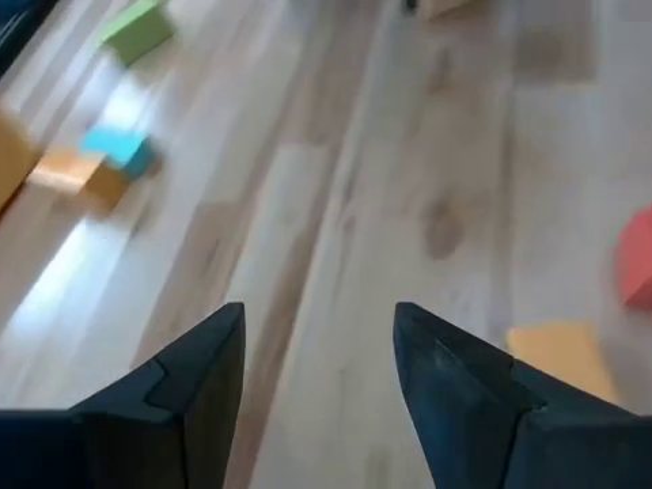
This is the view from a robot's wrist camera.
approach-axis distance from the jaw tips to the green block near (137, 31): 0.329 m
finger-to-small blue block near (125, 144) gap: 0.261 m
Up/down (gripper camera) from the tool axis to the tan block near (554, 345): Down
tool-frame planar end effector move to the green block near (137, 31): Left by 0.140 m and up by 0.103 m
